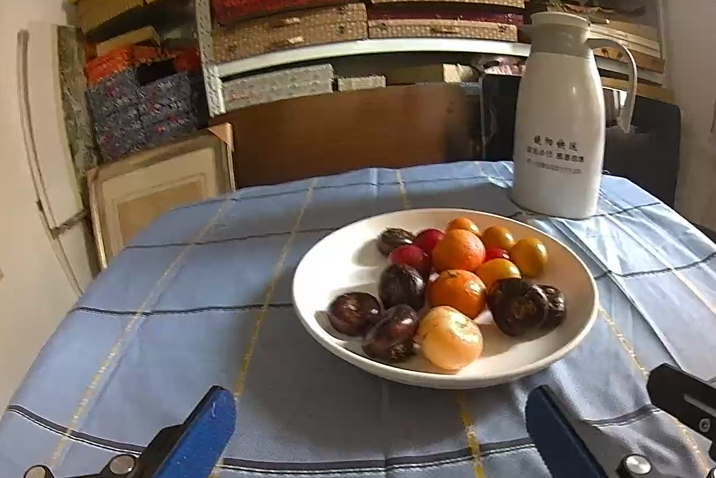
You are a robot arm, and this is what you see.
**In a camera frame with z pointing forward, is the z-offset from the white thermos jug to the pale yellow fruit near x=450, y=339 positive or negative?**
negative

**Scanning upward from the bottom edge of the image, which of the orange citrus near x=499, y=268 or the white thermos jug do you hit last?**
the white thermos jug

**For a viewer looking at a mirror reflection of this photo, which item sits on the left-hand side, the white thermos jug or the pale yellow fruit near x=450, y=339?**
the white thermos jug

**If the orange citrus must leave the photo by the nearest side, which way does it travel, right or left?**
right

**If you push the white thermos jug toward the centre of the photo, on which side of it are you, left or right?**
right

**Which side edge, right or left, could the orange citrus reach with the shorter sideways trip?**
right

